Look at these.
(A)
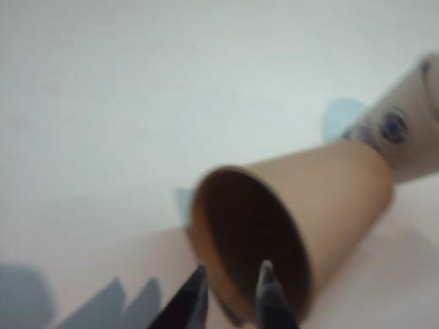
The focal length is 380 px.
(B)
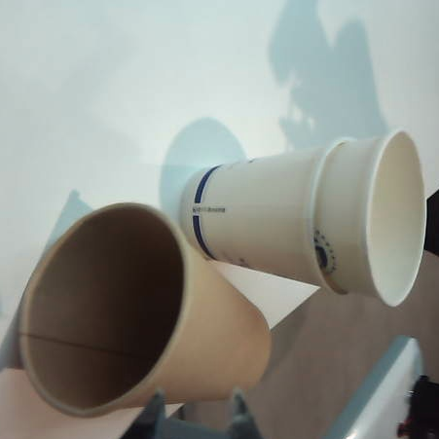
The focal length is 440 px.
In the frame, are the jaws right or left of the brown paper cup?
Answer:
Right
